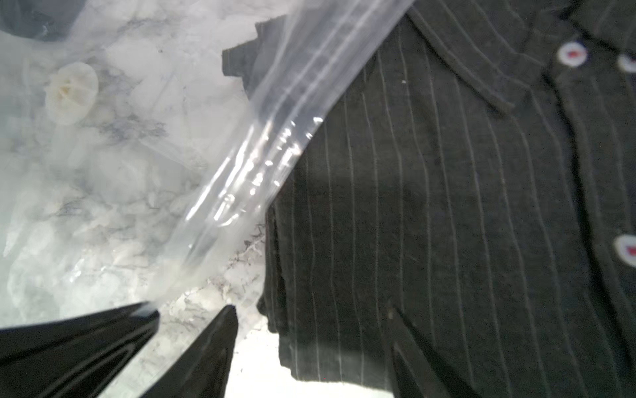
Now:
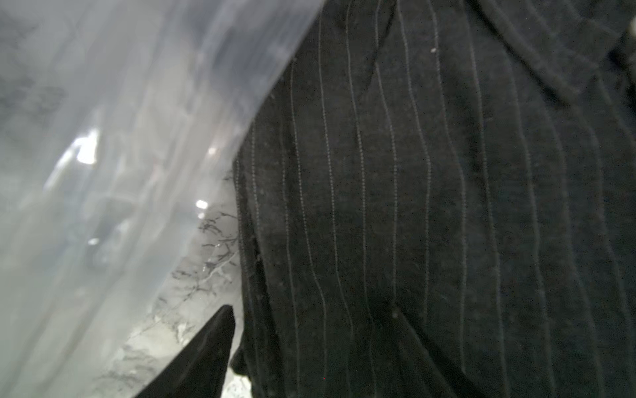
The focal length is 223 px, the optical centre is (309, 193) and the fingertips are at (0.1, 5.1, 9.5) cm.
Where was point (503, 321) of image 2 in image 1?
[459, 279]
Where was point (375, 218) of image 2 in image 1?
[362, 198]
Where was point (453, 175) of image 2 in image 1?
[419, 166]
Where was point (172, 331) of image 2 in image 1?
[219, 291]
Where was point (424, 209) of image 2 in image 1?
[399, 192]
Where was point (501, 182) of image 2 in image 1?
[454, 172]
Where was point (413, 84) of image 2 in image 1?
[389, 105]
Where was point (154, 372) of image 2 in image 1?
[206, 321]
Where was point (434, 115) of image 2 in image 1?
[404, 125]
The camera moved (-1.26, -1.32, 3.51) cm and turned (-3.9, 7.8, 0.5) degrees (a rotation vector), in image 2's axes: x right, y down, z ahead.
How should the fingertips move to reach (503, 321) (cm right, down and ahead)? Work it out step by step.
In image 1: (459, 279)
Lens distortion: small
With the camera's turn undone = (459, 279) rotated by (3.9, -7.8, -0.5) degrees = (416, 255)
Disparity in x = 416 − 503 = -87 px
Pixels from centre = 416 − 309 = 107 px
Depth = (focal length × move right − pixels from centre × move ahead) / disparity = (223 × (-1.26) − 107 × 3.51) / (-87) = (-280.98 − 375.57) / (-87) = -656.55 / (-87) = 7.5 cm
Right of the camera ≈ 6.6 cm
Down from the camera ≈ 4.1 cm
Offset = (right, down, depth) − fingertips = (6.6, 4.1, 7.5) − (0.1, 5.1, 9.5) = (6.5, -1.0, -2.0) cm
Would closing now pinch that exact spot? no
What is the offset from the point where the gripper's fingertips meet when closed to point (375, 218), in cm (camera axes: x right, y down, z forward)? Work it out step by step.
In image 1: (362, 198)
Lens distortion: small
With the camera's turn undone = (362, 198) rotated by (3.9, -7.8, -0.5) degrees = (331, 183)
Disparity in x = 331 − 375 = -44 px
Pixels from centre = 331 − 309 = 22 px
Depth = (focal length × move right − pixels from centre × move ahead) / disparity = (223 × (-1.26) − 22 × 3.51) / (-44) = (-280.98 − 77.22) / (-44) = -358.2 / (-44) = 8.1 cm
Right of the camera = (x − centre x) × depth / focal length = (375 − 309) × 8.1 / 223 = 2.4 cm
Down from the camera = (y − centre y) × depth / focal length = (218 − 193) × 8.1 / 223 = 0.9 cm
Offset = (right, down, depth) − fingertips = (2.4, 0.9, 8.1) − (0.1, 5.1, 9.5) = (2.3, -4.2, -1.4) cm
Would closing now pinch that exact spot? no
